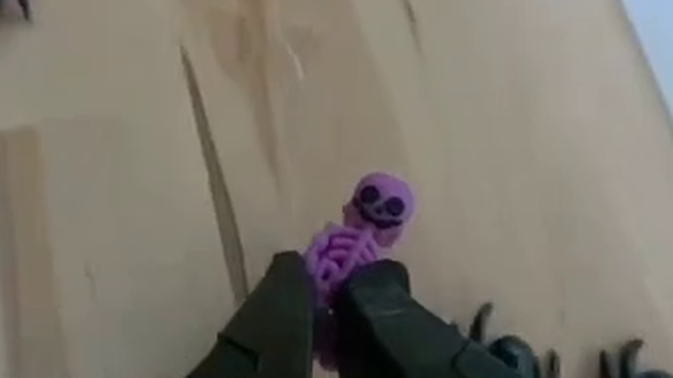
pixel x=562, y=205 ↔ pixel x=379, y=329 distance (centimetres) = 8
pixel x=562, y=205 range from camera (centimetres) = 15
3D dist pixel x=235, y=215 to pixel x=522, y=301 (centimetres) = 6
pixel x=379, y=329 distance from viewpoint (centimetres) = 8
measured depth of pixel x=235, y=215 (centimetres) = 13
